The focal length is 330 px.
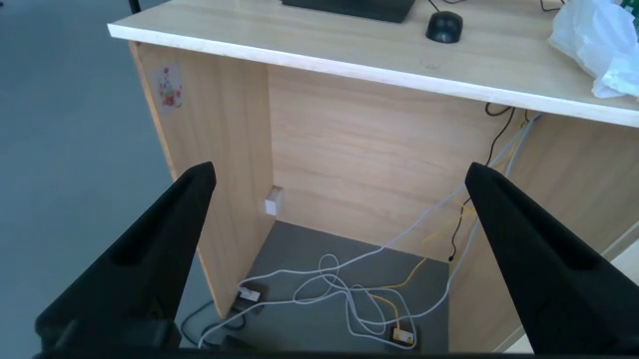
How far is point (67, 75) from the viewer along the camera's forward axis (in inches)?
81.67

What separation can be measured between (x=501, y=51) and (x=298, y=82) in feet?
1.89

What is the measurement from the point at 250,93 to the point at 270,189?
1.402 feet

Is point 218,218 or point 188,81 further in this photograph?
point 218,218

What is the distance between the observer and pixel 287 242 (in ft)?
4.37

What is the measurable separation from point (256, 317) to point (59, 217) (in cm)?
94.9

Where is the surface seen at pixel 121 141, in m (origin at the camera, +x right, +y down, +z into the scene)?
(-1.007, -0.230, 1.673)

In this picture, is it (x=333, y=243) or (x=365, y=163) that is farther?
(x=333, y=243)

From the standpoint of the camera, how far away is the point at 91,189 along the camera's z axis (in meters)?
1.47

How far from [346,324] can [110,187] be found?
3.895 feet

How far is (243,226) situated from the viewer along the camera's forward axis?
106.9cm

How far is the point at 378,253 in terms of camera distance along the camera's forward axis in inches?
51.03

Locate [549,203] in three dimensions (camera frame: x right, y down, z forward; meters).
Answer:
(0.480, 0.037, 0.686)

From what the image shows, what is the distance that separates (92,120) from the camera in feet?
5.85

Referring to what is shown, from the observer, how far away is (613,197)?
524 millimetres

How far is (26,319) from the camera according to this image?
1.08 meters

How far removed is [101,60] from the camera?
7.127 feet

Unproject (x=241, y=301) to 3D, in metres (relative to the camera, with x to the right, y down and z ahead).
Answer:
(-0.275, 0.407, 1.162)

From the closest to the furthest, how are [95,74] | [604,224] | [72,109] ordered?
[604,224] → [72,109] → [95,74]

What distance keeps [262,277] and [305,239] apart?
0.23 m

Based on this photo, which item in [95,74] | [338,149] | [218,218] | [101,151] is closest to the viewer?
[218,218]

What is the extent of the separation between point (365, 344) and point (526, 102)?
3.094 feet

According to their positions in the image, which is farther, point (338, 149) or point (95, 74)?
point (95, 74)
